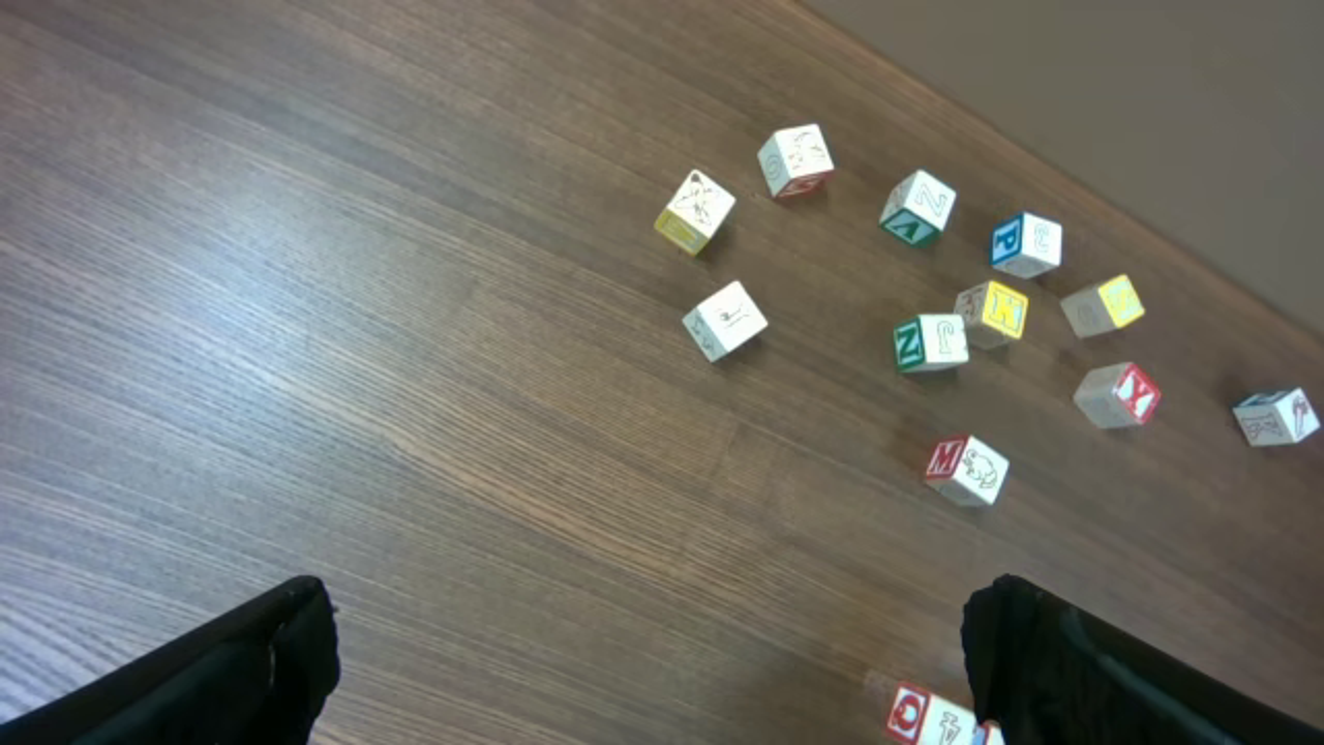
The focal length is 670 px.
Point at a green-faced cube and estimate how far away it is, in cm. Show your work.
Pixel: (921, 199)
Opposite edges: (900, 238), (936, 180)
Size in pixels = √((936 - 900)² + (238 - 180)²) = 68 px
Actual size ≈ 4.0 cm
Distance = focal length · actual size / size in pixels = 670 · 4.0 / 68 = 39.4 cm
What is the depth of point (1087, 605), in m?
0.418
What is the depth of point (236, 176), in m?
0.337
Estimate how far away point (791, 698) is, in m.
0.358
